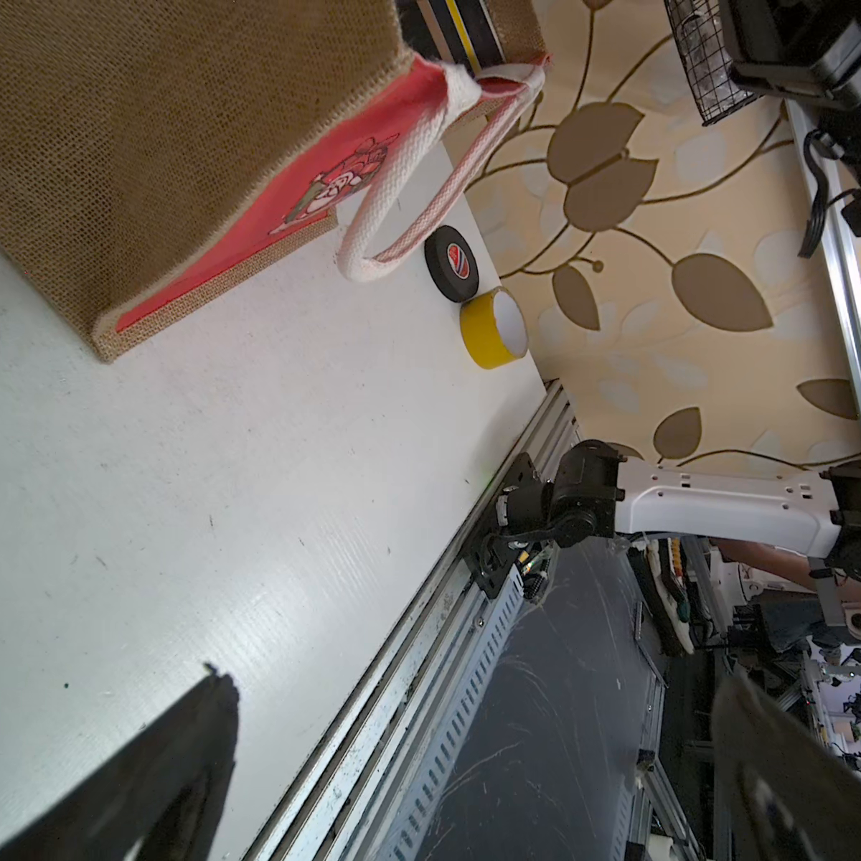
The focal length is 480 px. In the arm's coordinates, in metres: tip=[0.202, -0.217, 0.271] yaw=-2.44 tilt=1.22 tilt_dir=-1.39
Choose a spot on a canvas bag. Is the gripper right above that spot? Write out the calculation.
Canvas bag: at (151, 141)
Where the gripper would land: (49, 700)
Error right in the image ≈ -0.064 m, ignoring height (the point only appears right of the landing spot because of the viewpoint)
Error up in the image ≈ 0.207 m
Image right, in the arm's axes = (cos(yaw), sin(yaw)) = (cos(-2.44), sin(-2.44)) = (-0.764, -0.645)
Image up, in the arm's axes = (-sin(yaw), cos(yaw)) = (0.645, -0.764)
Move = error right × image right + error up × image up = -0.064 × (-0.764, -0.645) + 0.207 × (0.645, -0.764) = (0.182, -0.117) m
Goal = tip + move = (0.202, -0.217) + (0.182, -0.117) = (0.384, -0.334) m
Length of the move = √(0.182² + (-0.117)²) = 0.216 m
Lined up (within 0.02 m)? 0.216 ≥ 0.02, so no
